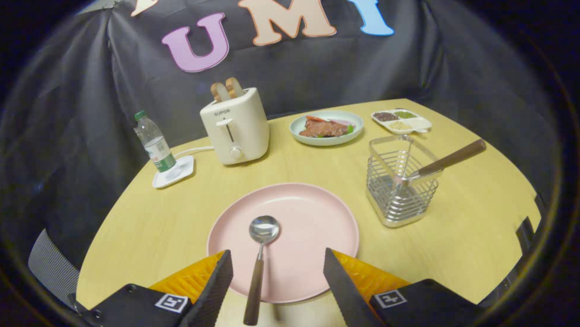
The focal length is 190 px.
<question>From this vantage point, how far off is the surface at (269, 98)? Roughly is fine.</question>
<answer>The surface at (269, 98) sits about 72 cm away.</answer>
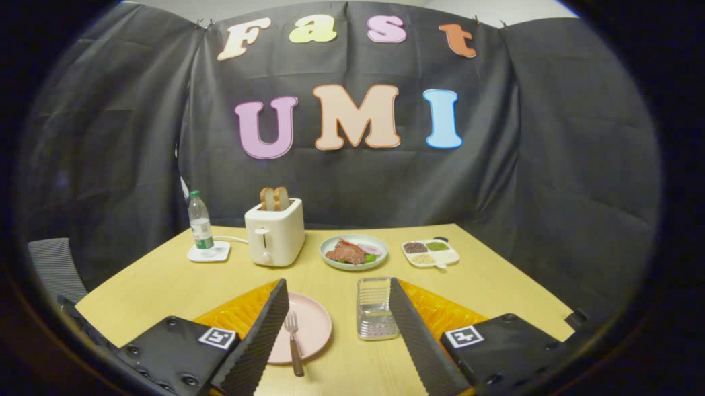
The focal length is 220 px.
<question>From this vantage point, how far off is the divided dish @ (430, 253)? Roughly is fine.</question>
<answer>The divided dish @ (430, 253) sits about 59 cm away.</answer>
